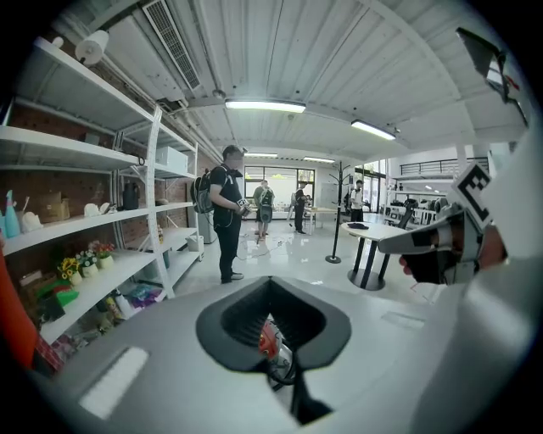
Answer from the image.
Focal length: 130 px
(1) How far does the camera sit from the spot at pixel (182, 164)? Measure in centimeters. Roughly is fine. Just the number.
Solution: 145
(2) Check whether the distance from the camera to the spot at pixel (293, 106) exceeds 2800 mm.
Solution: no
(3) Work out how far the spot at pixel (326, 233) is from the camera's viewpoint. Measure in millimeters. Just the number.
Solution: 3823
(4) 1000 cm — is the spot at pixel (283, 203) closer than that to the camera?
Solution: yes
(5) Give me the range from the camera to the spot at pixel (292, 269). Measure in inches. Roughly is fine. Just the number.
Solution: 74
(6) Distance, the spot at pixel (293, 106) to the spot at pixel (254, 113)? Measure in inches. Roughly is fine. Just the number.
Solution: 45
